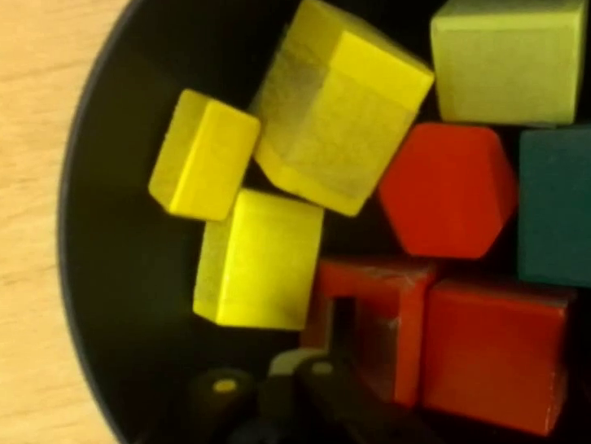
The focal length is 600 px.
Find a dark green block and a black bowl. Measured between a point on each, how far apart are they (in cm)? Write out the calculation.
Dark green block: at (574, 206), depth ~ 15.7 cm
Black bowl: at (110, 254), depth ~ 13.7 cm
Gap across the image ~ 11.4 cm
Depth gap = 15.7 - 13.7 = 2.0 cm
Distance = sqrt(gap across the image**2 + depth gap**2) = sqrt(11.4**2 + 2.0**2) = 11.6 cm
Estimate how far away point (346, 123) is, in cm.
13.9
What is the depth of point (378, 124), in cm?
14.3
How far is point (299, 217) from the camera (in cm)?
15.7
